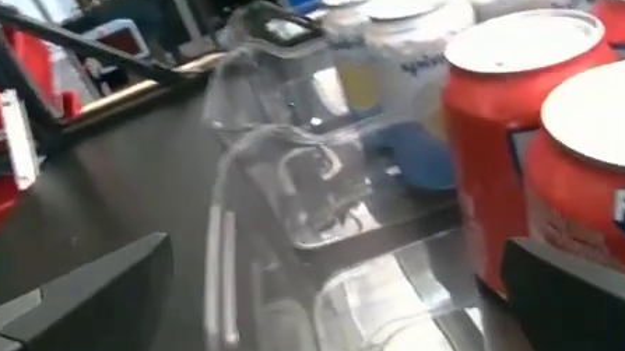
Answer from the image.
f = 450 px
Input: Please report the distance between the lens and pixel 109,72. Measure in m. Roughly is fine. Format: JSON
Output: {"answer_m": 2.74}
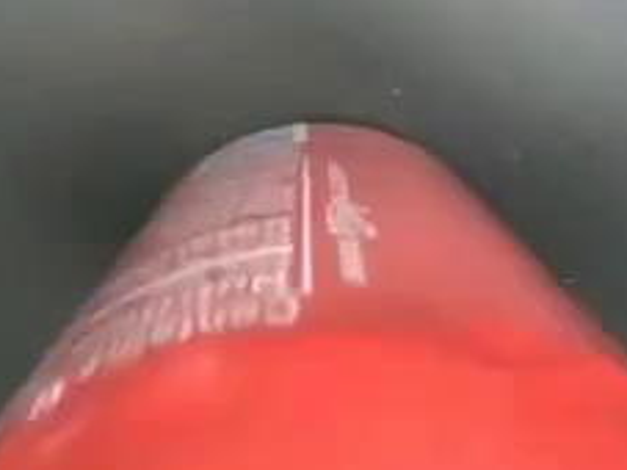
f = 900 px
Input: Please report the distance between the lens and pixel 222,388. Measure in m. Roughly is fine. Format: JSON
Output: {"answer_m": 0.06}
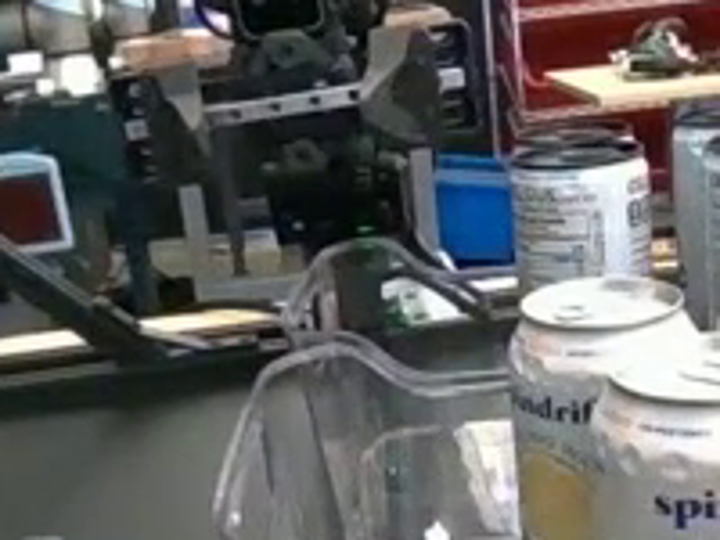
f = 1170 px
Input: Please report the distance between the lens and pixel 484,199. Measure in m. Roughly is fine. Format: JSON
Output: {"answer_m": 2.96}
